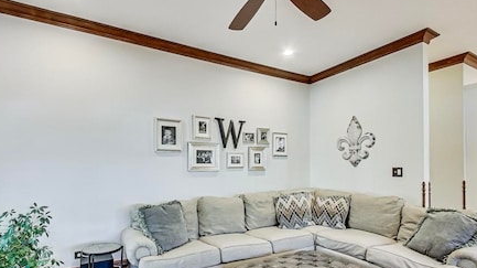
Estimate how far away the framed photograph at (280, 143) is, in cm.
451.6
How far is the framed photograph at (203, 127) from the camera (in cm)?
377.7
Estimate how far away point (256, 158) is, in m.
4.246
